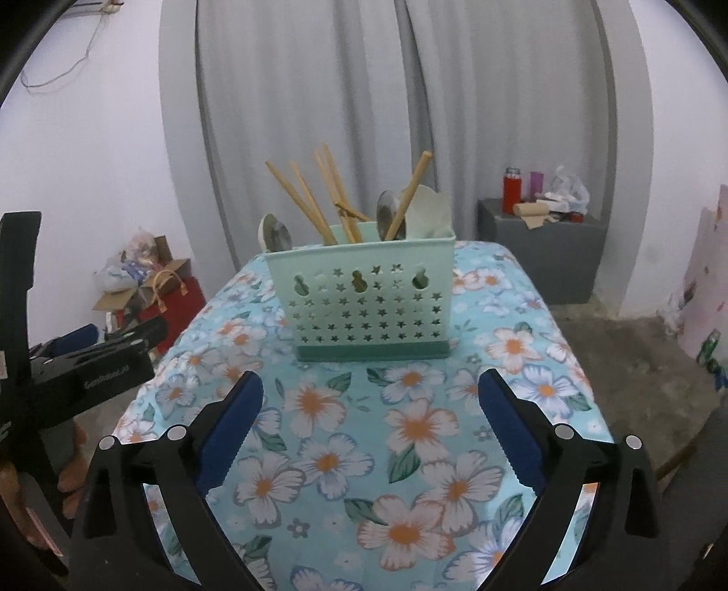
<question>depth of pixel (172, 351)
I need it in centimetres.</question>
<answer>34.2 centimetres</answer>
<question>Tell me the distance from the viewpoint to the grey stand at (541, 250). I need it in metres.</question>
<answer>0.939 metres</answer>
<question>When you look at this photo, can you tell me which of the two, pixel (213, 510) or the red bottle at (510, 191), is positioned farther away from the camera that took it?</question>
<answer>The red bottle at (510, 191)</answer>
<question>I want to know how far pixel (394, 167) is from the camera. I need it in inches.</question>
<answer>41.2 inches</answer>
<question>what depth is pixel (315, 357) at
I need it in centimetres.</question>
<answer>30.6 centimetres</answer>
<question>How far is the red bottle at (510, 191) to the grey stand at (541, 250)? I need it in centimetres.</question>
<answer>26.1 centimetres</answer>
